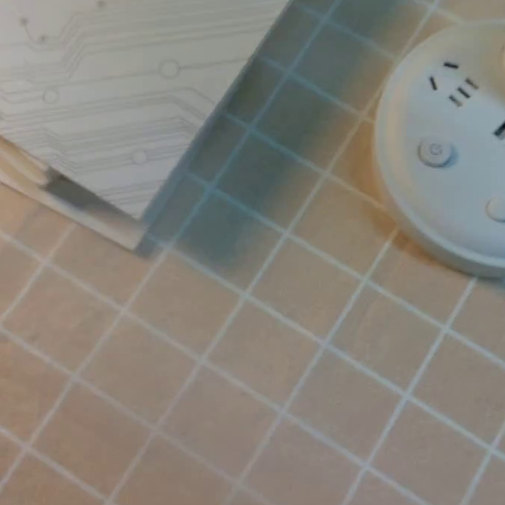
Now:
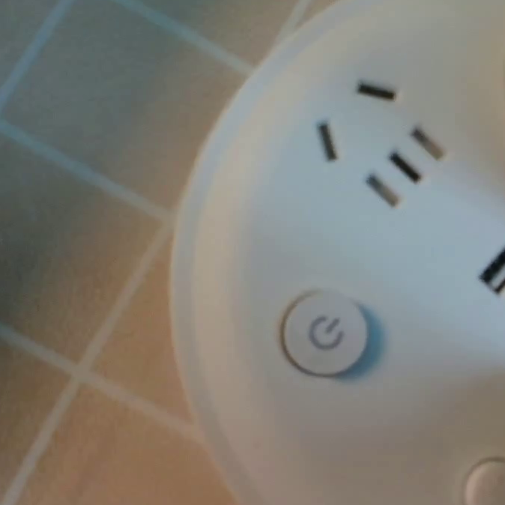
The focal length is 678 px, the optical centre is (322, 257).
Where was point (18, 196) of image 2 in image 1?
[301, 104]
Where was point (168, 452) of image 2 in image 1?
[360, 210]
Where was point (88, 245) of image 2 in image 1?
[329, 125]
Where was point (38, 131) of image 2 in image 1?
[310, 78]
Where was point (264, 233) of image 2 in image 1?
[411, 111]
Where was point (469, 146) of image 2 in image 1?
[491, 83]
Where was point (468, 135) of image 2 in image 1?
[491, 79]
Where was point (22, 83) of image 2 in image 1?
[304, 58]
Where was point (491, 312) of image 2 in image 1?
[498, 146]
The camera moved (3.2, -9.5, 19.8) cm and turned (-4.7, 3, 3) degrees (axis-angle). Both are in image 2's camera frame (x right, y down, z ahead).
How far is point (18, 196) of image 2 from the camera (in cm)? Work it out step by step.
Same point in image 1: (301, 104)
Lens distortion: small
With the camera's turn undone = (301, 104) rotated by (4.7, -3, -3) degrees = (255, 46)
Shift in x = 255 − 18 = 237 px
Pixels from centre = 255 − 322 = -67 px
Depth = (focal length × move right − pixels from centre × move ahead) ÷ shift = (678 × 3.2 − (-67) × 19.8) ÷ 237 = (2169.6 − (-1326.6)) ÷ 237 = 3496.2 ÷ 237 = 14.8 cm
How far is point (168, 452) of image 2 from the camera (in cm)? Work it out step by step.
Same point in image 1: (360, 210)
Lens distortion: small
With the camera's turn undone = (360, 210) rotated by (4.7, -3, -3) degrees = (321, 153)
Shift in y = 153 − 452 = -299 px
Pixels from centre = 153 − 257 = -104 px
Depth = (focal length × move down − pixels from centre × move ahead) ÷ shift = (678 × (-9.5) − (-104) × 19.8) ÷ (-299) = (-6441 − (-2059.2)) ÷ (-299) = -4381.8 ÷ (-299) = 14.7 cm
